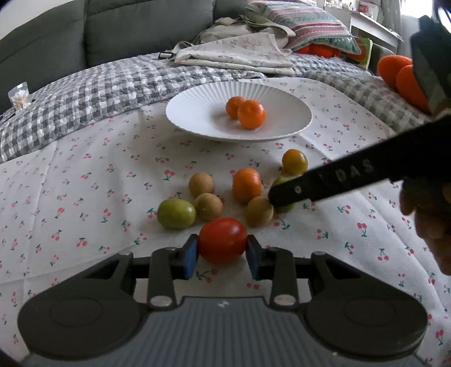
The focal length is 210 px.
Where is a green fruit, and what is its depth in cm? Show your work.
Position in the image: (176, 213)
Edge pixels: (157, 212), (196, 214)
Size in the image = √((196 − 157)² + (214 − 212)²) = 39 px
True size ≈ 3.4 cm
Distance from the camera = focal length × true size ÷ size in the image = 210 × 3.4 ÷ 39 = 18.3 cm
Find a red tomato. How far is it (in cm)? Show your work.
Position in the image: (223, 237)
Edge pixels: (222, 217), (222, 263)
Size in the image = 263 − 217 = 46 px
True size ≈ 3.2 cm
Distance from the camera = focal length × true size ÷ size in the image = 210 × 3.2 ÷ 46 = 14.6 cm
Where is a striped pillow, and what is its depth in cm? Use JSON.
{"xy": [312, 24], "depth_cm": 49.9}
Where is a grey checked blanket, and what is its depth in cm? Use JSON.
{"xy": [96, 93], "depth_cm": 33.9}
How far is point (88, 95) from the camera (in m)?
0.334
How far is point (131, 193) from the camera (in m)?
0.216
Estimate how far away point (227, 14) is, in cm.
71.4
